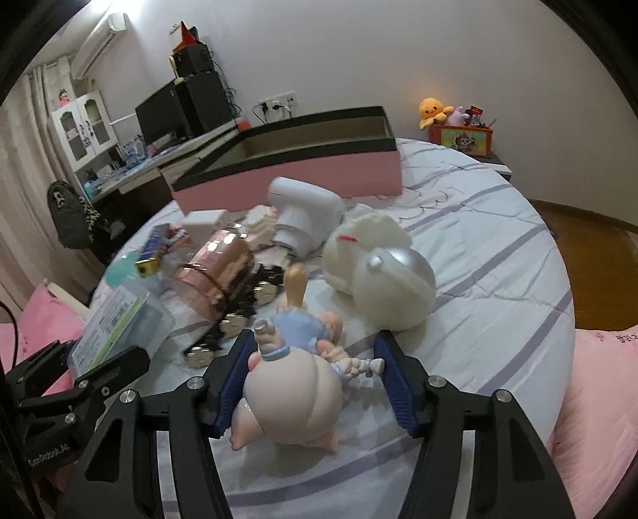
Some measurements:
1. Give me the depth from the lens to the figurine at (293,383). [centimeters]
8
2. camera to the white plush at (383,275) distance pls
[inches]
4
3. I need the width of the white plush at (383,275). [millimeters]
39
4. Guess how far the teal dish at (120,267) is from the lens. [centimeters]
19
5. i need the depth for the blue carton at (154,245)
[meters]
0.19
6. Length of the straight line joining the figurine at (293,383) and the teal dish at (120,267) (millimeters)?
220
